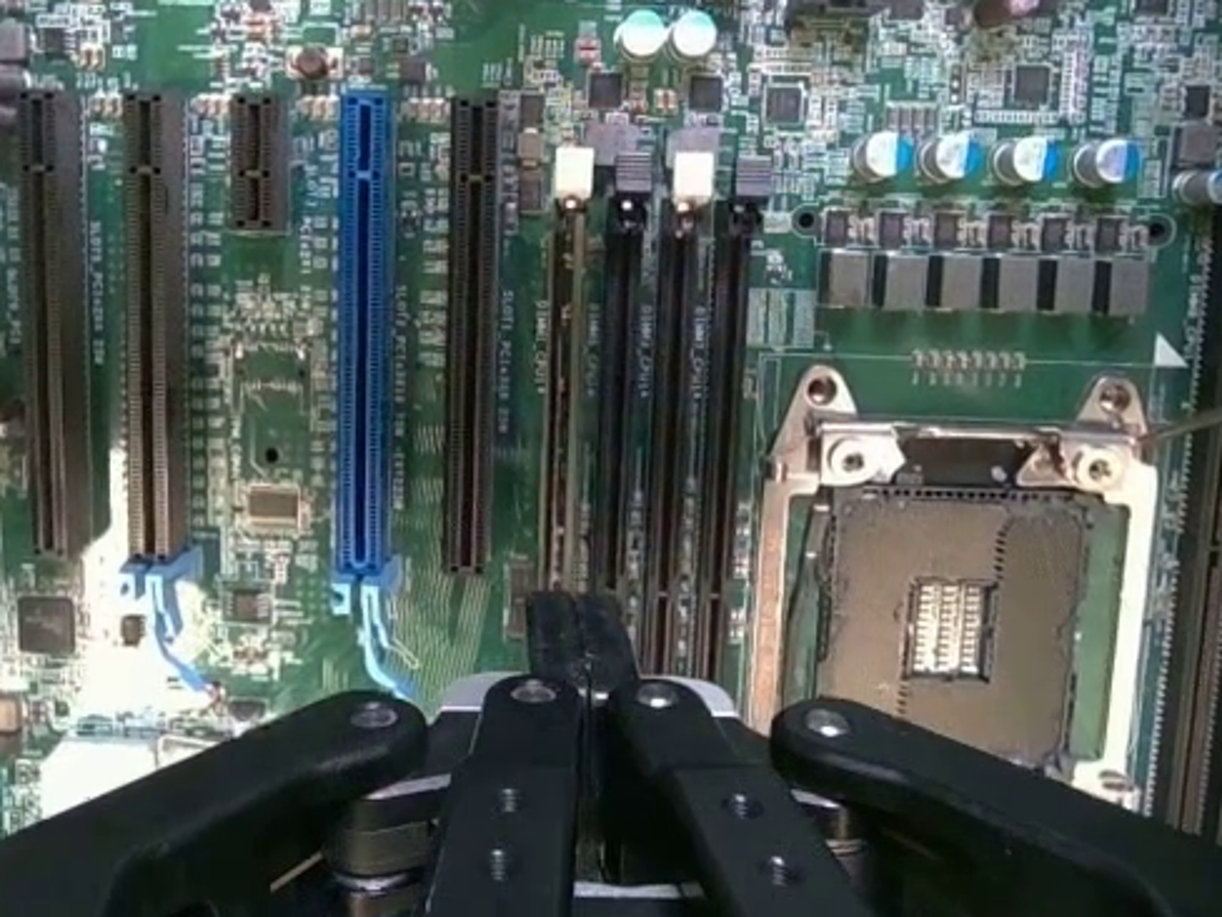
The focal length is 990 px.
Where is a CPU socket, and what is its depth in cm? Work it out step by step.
Pixel: (942, 587)
Edge pixels: (755, 566), (1148, 592)
Size in the image = √((1148 − 755)² + (592 − 566)²) = 394 px
Physical size ≈ 7.7 cm
Depth = focal length × physical size ÷ size in the image = 990 × 7.7 ÷ 394 = 19.3 cm
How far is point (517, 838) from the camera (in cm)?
8.1
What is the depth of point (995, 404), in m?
0.19
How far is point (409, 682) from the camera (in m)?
0.20
